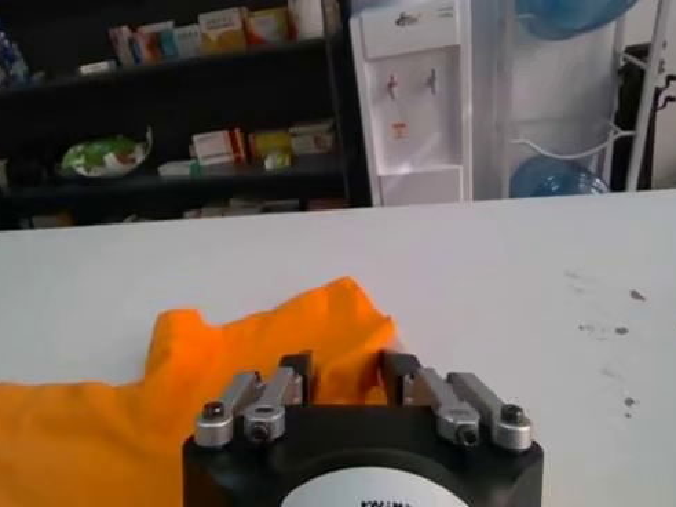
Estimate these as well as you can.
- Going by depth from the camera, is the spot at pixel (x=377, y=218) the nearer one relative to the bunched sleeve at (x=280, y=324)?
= no
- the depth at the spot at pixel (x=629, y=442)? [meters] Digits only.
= 0.178
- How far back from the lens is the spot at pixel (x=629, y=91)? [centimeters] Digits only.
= 134.3
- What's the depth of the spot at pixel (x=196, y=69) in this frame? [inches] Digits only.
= 63.6
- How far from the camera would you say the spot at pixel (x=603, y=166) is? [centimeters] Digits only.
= 137.8
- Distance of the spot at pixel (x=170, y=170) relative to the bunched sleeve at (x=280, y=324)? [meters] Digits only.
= 1.524
